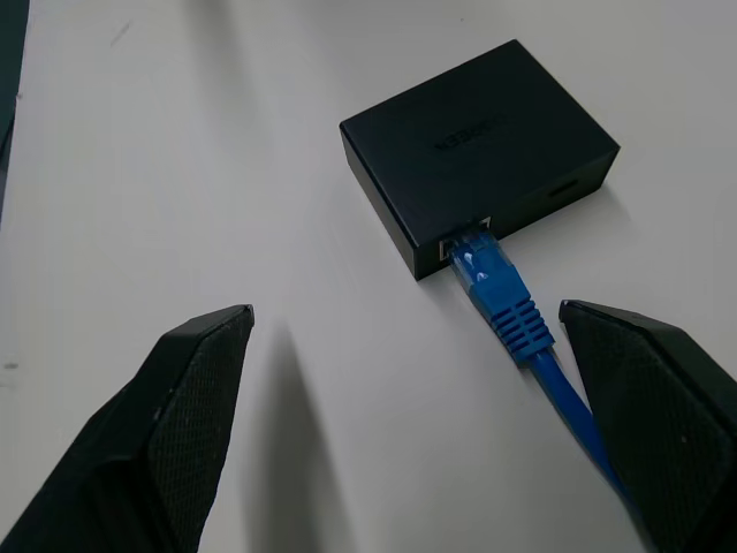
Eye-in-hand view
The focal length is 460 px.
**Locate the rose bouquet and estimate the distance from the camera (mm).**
I can't spot any rose bouquet.

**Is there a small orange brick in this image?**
No.

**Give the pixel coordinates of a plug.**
(489, 278)

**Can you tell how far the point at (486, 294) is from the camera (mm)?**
105 mm.

